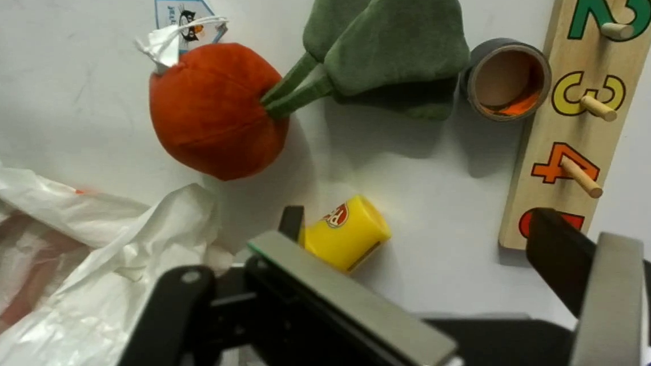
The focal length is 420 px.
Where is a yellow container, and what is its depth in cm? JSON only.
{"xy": [352, 232], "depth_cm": 27.1}
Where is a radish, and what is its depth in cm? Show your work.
Location: (217, 114)
Endpoints: (150, 105), (461, 15)
Span in pixels = sqrt((461 - 150)^2 + (105 - 15)^2) = 324 px
Real span ≈ 17.5 cm
Distance = focal length * real span / span in pixels = 420 * 17.5 / 324 = 22.7 cm
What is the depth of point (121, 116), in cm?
29.7
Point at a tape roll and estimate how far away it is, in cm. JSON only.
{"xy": [509, 83], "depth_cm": 26.2}
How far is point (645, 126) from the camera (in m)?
0.266
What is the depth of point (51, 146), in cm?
31.1
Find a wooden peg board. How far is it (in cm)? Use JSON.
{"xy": [583, 98], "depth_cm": 24.8}
